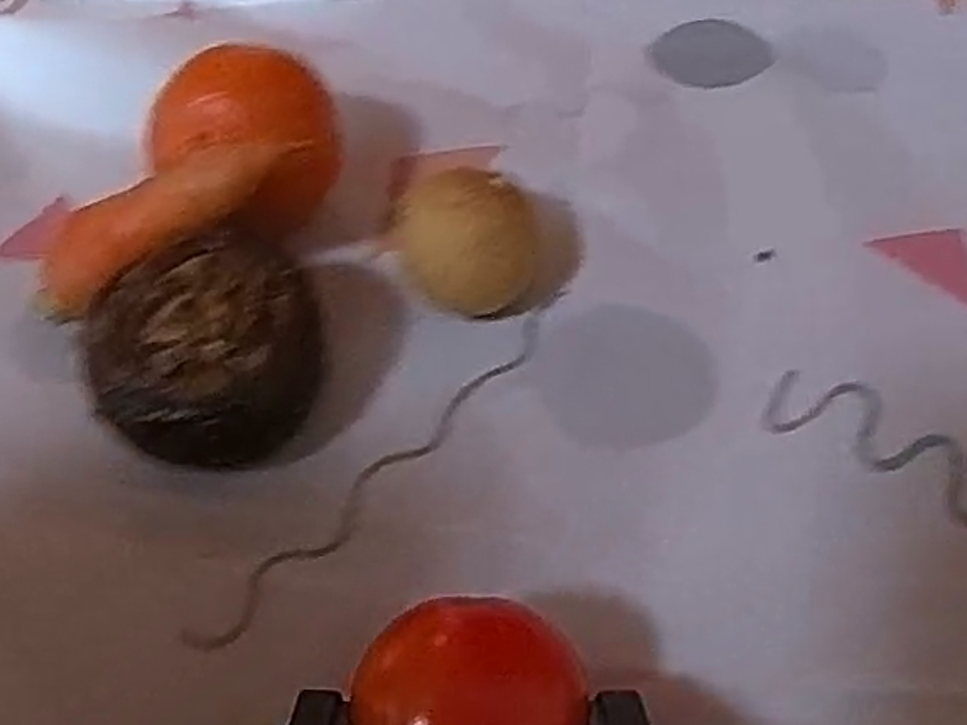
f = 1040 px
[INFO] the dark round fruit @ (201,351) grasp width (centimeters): 3.9
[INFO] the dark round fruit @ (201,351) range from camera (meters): 0.156
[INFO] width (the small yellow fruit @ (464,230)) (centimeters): 2.4
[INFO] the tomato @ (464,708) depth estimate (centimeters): 11.0
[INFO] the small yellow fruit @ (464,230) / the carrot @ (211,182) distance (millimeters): 45
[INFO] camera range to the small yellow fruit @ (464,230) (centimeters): 17.3
